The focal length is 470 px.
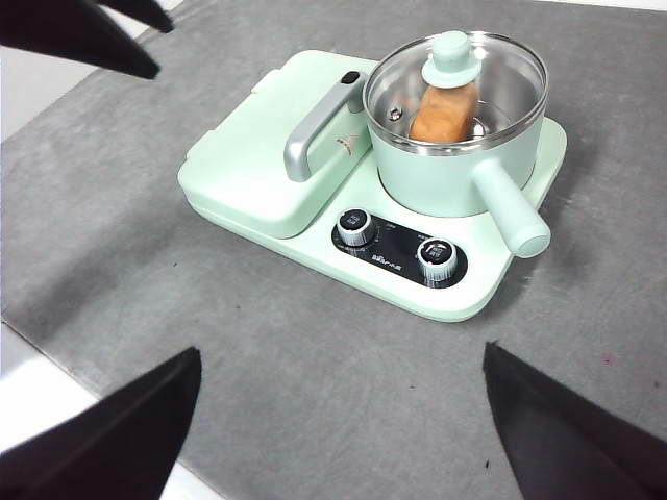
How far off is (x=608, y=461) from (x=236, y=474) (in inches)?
15.00

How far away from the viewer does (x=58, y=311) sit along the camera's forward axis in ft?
1.772

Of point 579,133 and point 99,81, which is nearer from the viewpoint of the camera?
point 579,133

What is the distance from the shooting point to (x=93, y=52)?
0.206 meters

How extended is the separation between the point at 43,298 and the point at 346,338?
0.375 m

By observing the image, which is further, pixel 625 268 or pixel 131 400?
pixel 625 268

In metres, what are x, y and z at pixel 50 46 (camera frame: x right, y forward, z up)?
(-0.125, 0.201, 0.087)

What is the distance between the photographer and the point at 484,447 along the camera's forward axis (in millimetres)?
369

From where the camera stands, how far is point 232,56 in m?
0.801

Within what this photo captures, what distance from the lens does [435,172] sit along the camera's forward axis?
15.52 inches

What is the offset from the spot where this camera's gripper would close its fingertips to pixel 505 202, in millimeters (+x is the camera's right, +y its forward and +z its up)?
(121, 228, 64)

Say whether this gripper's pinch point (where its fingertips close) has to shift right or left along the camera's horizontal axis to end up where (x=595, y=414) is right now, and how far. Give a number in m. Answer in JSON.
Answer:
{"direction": "right", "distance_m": 0.045}

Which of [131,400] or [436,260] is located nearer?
[131,400]

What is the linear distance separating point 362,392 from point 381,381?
2.0 cm

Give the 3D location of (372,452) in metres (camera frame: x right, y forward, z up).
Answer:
(0.025, 0.383, -0.166)

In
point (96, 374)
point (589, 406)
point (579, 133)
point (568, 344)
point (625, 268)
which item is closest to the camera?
point (589, 406)

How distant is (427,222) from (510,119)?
12.0 cm

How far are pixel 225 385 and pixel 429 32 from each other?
1.937ft

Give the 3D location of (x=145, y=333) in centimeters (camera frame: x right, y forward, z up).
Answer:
(-20.7, 49.8, -9.0)

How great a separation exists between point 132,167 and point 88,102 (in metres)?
0.230

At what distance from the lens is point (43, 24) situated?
0.643 feet

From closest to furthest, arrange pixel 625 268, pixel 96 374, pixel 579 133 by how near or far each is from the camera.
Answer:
pixel 625 268 < pixel 96 374 < pixel 579 133

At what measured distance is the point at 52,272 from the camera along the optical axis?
0.581 metres

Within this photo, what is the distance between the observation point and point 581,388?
380mm

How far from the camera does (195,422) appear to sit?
1.410 feet

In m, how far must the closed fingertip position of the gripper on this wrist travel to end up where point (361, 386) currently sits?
0.309

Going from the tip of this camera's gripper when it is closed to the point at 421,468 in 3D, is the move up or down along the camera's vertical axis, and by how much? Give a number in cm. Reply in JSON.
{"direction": "down", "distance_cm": 14.2}
